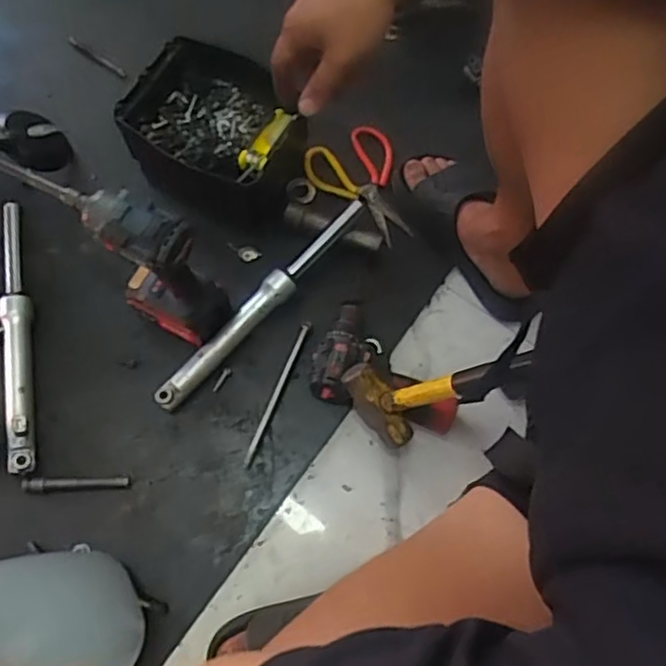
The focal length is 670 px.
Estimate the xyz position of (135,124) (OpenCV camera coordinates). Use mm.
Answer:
(-284, -299, 950)

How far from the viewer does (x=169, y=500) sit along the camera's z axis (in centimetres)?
85.4

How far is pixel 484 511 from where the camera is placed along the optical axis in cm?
47.4

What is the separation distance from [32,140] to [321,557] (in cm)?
71.5

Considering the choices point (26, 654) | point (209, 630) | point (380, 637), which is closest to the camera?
point (380, 637)

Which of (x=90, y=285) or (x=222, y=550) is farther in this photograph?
(x=90, y=285)

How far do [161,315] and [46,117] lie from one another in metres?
0.423

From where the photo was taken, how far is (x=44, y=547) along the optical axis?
834mm

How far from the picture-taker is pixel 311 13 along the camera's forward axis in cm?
53.2

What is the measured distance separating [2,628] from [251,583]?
11.08 inches

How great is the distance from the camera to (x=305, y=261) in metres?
0.923

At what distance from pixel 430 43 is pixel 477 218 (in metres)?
0.333

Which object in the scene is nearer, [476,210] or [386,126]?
[476,210]

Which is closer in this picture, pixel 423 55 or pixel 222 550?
pixel 222 550

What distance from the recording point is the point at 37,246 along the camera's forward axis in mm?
965

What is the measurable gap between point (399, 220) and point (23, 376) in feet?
1.869

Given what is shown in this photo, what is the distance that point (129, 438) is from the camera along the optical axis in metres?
0.887

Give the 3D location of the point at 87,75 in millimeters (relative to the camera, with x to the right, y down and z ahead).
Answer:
(-399, -417, 1073)

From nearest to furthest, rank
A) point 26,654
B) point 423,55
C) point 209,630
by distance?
point 26,654
point 209,630
point 423,55

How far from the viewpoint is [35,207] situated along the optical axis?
0.963 metres

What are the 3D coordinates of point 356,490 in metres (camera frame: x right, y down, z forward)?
(0.031, 0.208, 0.884)

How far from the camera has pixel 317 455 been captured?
89.5 cm

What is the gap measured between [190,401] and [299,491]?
0.190m
